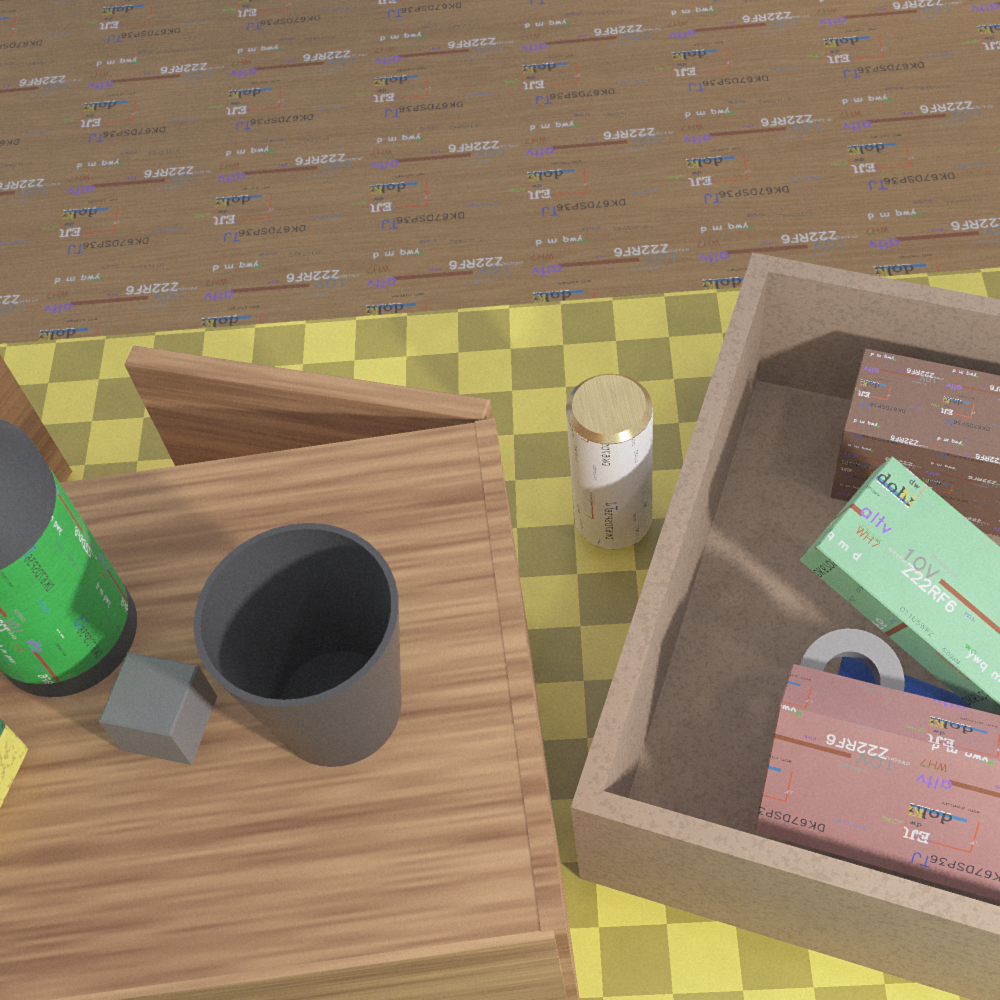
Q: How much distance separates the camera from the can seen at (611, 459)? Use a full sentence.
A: Relative to the camera, the can seen at (611, 459) sits at a depth of 86.6 cm.
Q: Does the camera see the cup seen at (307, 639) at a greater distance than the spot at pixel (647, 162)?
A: No.
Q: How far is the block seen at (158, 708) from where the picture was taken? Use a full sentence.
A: The distance between the lens and the block seen at (158, 708) is 62.8 cm.
